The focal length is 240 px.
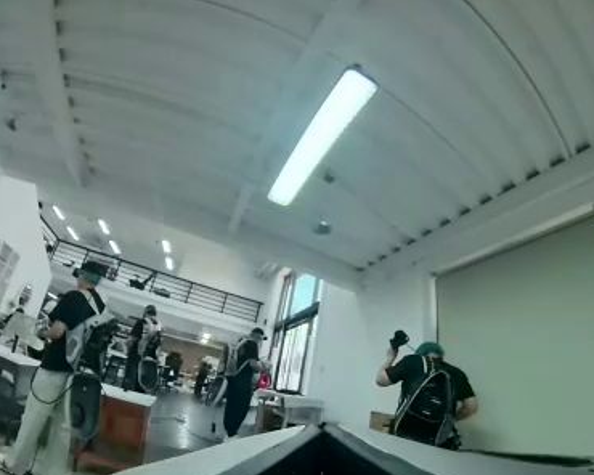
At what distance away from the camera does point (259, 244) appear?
2.919 meters

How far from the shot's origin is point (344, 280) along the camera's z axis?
323.9cm

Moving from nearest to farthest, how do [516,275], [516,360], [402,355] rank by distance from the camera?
[516,360], [516,275], [402,355]

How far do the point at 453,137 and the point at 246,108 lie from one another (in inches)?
57.27

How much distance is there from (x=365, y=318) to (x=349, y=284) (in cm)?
52.1

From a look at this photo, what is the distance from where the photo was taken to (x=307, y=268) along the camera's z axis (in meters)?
3.066

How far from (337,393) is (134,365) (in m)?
2.802

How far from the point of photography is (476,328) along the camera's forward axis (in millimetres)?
1731

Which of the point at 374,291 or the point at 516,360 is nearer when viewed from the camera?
the point at 516,360

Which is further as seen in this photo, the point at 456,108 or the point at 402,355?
the point at 402,355

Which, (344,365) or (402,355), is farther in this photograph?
(344,365)

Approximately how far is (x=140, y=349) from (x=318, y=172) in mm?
3081

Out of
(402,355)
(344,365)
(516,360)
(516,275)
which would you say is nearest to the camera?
(516,360)

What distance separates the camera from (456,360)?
1745 millimetres

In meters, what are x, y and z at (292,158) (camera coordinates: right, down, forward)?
(-0.029, -0.531, 1.655)

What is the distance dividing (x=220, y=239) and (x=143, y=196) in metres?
1.020

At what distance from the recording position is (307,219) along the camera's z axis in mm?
2657

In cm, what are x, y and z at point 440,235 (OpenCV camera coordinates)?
(143.1, -8.1, 225.1)

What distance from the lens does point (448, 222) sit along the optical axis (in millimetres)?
2221

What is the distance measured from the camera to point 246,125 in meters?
1.856

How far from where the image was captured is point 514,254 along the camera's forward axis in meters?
1.686

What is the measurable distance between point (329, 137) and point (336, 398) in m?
3.035

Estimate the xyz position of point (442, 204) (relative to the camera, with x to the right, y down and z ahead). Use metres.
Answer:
(1.313, -0.357, 2.070)
